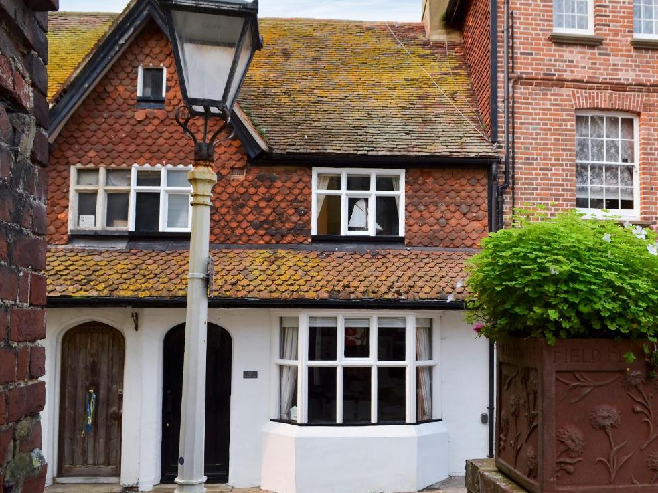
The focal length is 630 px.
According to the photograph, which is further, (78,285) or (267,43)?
(267,43)

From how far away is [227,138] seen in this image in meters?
4.49

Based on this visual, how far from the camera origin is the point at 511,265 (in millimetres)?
3889

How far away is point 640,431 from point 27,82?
3.74m

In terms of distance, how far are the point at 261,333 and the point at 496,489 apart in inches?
263

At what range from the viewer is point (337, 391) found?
10.1 meters

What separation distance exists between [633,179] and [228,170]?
7.30 meters

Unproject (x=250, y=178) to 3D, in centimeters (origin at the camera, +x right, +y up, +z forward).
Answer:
(-137, 118, 1083)

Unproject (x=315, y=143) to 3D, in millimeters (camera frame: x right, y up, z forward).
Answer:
(-232, 1783, 10821)

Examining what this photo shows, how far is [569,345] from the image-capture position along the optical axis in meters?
3.71

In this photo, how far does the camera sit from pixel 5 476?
2241 mm

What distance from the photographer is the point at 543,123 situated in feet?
36.5

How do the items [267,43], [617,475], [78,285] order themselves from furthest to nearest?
[267,43] > [78,285] > [617,475]

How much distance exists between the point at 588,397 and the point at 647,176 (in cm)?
881

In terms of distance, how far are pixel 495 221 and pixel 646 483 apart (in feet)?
24.3

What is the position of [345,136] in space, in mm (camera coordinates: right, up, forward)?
(295, 1935, 11025)

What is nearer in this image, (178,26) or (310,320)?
(178,26)

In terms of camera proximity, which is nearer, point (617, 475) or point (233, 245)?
point (617, 475)

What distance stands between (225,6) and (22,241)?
246 centimetres

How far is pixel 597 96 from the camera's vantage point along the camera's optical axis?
1124 cm

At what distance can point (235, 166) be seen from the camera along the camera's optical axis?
10.8 m

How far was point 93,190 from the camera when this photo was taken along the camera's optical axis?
1080cm

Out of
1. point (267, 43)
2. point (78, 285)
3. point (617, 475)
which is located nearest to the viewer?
point (617, 475)
